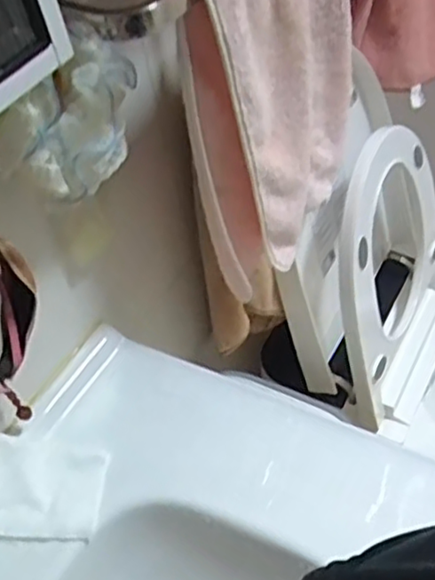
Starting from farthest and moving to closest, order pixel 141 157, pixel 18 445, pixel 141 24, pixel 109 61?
pixel 141 157 > pixel 18 445 > pixel 109 61 > pixel 141 24

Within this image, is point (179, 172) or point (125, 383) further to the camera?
point (179, 172)

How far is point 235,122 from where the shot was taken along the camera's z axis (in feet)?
2.033

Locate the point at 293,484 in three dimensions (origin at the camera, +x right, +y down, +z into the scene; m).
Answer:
(0.076, 0.194, 0.641)

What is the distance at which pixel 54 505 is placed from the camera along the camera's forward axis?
0.656 m

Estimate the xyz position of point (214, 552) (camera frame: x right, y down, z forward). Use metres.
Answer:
(-0.002, 0.258, 0.636)

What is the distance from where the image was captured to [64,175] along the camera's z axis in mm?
581

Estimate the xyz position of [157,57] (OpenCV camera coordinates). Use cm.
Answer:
(-5.9, -24.2, 73.0)

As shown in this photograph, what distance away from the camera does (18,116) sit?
1.734 ft

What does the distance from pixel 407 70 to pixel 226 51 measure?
1.967ft

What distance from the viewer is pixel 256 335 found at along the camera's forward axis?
1033 mm

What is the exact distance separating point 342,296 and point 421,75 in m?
0.434

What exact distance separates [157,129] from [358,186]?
0.940 ft

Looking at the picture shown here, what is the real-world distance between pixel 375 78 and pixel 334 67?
0.282 metres

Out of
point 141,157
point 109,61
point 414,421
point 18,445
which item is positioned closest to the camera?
point 109,61

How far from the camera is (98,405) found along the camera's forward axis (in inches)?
28.52

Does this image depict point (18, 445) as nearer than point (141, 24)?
No

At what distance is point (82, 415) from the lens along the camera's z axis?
71.7cm

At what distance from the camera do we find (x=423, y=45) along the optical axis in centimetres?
105.5

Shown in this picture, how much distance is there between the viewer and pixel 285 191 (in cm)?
70.8

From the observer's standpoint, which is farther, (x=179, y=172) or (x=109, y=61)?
(x=179, y=172)

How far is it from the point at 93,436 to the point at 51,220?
0.223 m

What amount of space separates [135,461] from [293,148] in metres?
0.361
